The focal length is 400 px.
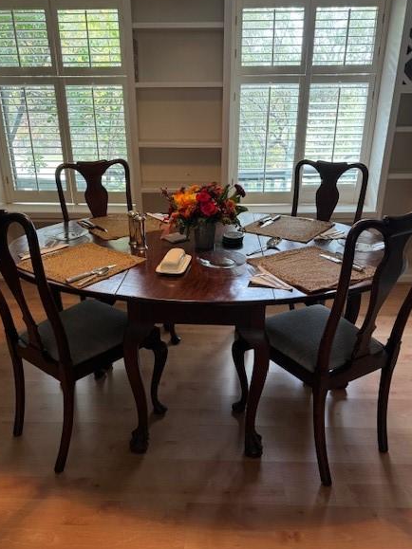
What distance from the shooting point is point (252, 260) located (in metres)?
1.66

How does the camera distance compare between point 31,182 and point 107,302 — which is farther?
point 31,182

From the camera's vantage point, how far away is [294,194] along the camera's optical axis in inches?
96.4

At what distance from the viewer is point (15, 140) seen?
3.18 metres

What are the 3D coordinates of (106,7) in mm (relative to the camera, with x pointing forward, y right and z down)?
(2861, -711, -1918)

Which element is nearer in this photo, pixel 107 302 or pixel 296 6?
pixel 107 302

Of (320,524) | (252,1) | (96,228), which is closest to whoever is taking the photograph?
(320,524)

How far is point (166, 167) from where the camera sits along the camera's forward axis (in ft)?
10.4

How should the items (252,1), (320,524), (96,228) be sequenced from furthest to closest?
(252,1), (96,228), (320,524)

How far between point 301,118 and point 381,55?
686 mm

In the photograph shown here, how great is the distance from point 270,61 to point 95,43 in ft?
4.24

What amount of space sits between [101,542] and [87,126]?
2.78 m

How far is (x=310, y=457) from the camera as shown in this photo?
165cm

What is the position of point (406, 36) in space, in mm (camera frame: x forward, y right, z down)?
(2648, 1314, -1560)

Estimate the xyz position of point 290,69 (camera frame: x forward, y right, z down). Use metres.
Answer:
(2.98, 0.63, -1.52)

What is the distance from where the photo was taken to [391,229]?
1.19 m

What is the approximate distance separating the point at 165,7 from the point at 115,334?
2414 millimetres

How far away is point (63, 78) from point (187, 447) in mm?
2770

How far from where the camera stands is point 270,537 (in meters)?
1.35

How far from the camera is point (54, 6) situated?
2.87m

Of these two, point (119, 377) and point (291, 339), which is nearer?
point (291, 339)

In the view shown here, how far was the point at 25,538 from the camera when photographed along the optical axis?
52.4 inches

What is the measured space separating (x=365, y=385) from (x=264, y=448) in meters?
0.71
